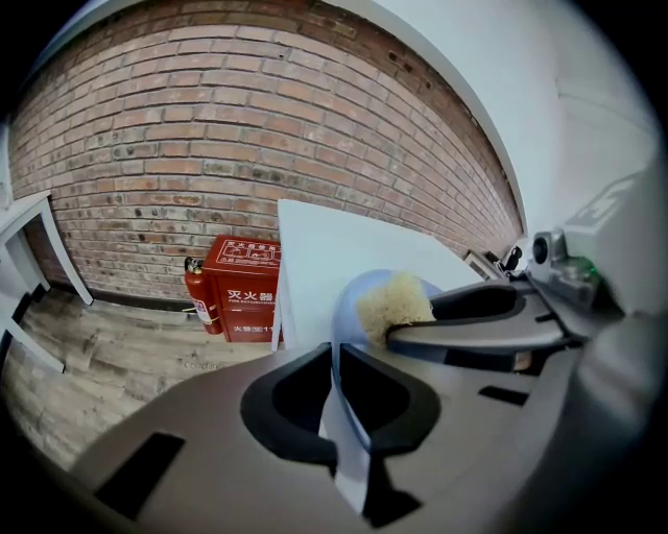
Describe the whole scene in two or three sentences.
The wide-angle view shows a room with a brick wall, a wood-look floor and a white table. Two grippers meet over the table, where there is a pale blue plate and a yellowish sponge. A red box with white Chinese lettering and a red fire extinguisher stand on the floor by the wall.

Is the extinguisher near (199, 297) or the sponge near (396, 304) the nearer one? Tell me briefly.
That would be the sponge.

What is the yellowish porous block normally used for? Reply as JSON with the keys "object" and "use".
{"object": "sponge", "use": "wiping and scrubbing dishes or surfaces"}

what's the real distance the extinguisher near (199, 297) to point (235, 274)
Tell me briefly.
Approximately 30.0 centimetres.

What's the spatial distance between point (326, 287) and the sponge near (396, 304)? Tell me briefly.
Just about 12.5 centimetres.

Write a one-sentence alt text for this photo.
A fisheye view of two grippers working over a white table, with a sponge and a pale blue plate between them.

